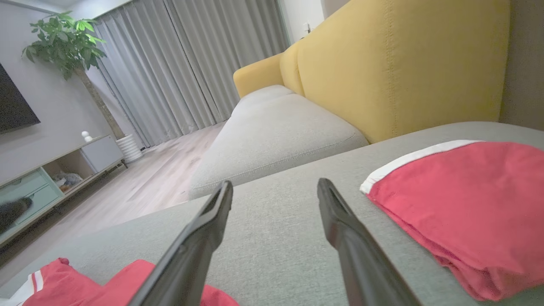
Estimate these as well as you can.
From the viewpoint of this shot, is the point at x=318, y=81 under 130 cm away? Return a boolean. True
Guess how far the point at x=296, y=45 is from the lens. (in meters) The depth is 1.470 m.
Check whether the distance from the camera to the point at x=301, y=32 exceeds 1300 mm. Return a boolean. True
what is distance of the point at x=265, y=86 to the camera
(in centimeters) About 267.0 cm from the camera.
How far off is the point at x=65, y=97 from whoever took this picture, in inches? Roughly 99.1 in.
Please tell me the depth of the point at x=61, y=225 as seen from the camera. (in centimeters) I'd estimate 169.7 cm.
